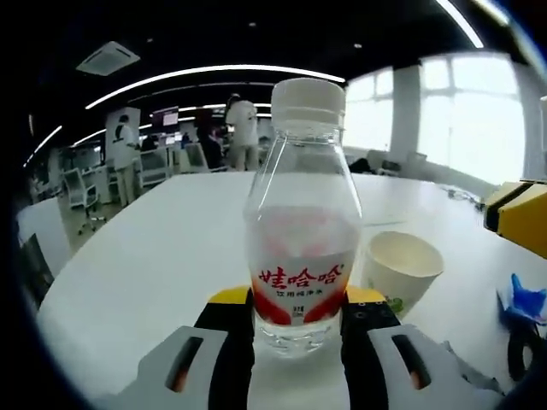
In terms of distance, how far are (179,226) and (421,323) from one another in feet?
1.33

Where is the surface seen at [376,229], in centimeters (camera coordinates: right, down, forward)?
(17.3, 3.7, 34.1)

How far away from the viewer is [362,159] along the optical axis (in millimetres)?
2396

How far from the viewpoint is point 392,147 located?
2717mm

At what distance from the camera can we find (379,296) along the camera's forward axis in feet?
0.28

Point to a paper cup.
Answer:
[400, 267]

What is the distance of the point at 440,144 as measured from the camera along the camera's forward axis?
175.8 centimetres

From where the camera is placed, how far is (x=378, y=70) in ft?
8.35

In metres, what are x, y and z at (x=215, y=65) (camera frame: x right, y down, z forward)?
(-1.548, -2.976, 2.564)

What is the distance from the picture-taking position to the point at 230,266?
21.9 cm

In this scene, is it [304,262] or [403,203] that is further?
[403,203]

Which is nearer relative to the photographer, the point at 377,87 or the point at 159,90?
the point at 377,87

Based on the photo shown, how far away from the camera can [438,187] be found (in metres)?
0.98

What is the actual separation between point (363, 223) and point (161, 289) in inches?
14.82

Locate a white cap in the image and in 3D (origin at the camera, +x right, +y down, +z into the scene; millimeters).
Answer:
(308, 102), at (7, -41, 60)

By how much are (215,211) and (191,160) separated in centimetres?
208.3

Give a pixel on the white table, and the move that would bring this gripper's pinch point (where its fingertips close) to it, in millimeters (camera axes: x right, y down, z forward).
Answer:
[145,256], offset (-219, 19, 79)

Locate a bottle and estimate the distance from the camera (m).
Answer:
(299,231), 0.067 m

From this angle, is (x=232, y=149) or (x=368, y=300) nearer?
(x=368, y=300)

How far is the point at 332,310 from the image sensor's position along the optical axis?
0.284ft
